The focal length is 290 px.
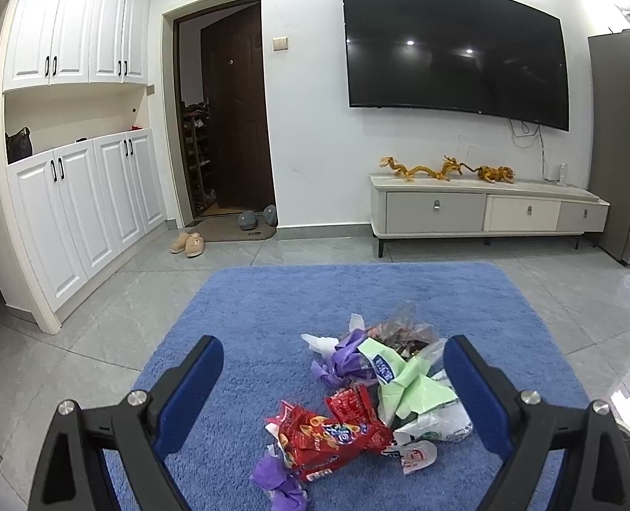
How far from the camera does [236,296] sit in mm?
496

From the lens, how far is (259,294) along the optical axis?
19.50 inches

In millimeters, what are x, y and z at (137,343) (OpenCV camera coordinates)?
(-796, 388, 1058)

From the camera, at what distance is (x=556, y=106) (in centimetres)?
121.3

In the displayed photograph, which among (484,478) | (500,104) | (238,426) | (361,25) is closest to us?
(484,478)

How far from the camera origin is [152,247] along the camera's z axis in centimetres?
203.4

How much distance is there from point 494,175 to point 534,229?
44.2cm

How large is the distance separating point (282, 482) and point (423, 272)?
0.425 metres

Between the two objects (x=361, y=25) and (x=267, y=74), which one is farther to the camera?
(x=267, y=74)

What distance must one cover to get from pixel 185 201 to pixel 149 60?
4.484ft

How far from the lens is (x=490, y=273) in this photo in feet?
1.564

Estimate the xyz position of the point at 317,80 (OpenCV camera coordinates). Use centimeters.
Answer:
(0.0, -101.7, 144.5)

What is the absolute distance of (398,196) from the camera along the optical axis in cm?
141.9

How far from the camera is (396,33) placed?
1.200 meters

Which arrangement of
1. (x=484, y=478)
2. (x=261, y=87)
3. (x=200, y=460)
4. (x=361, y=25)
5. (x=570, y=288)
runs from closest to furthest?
(x=484, y=478), (x=200, y=460), (x=570, y=288), (x=361, y=25), (x=261, y=87)

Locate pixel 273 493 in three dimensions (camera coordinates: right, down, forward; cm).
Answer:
(-3.9, 19.8, 17.7)

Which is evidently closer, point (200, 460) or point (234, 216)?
point (200, 460)

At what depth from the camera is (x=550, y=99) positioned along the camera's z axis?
3.949 ft

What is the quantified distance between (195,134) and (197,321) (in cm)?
277.9

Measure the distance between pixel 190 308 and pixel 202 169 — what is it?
2755 millimetres

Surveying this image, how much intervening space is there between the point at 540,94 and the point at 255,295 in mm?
2054

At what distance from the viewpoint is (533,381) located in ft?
0.823
